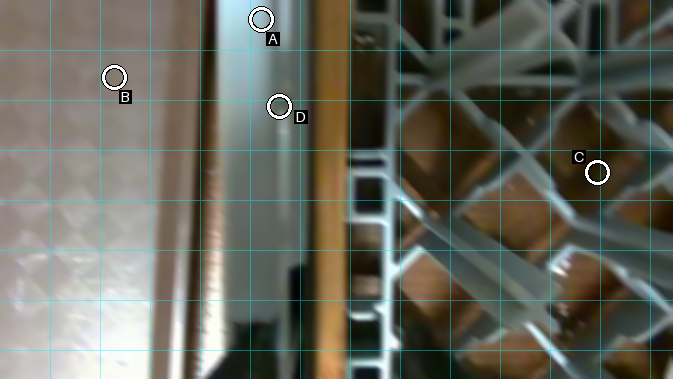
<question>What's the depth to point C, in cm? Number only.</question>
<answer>18.6</answer>
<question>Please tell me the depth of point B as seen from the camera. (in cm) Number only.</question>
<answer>17.4</answer>
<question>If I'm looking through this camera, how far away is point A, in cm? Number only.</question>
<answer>7.9</answer>
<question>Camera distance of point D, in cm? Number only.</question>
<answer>8.4</answer>
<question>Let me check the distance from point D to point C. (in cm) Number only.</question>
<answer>14.7</answer>
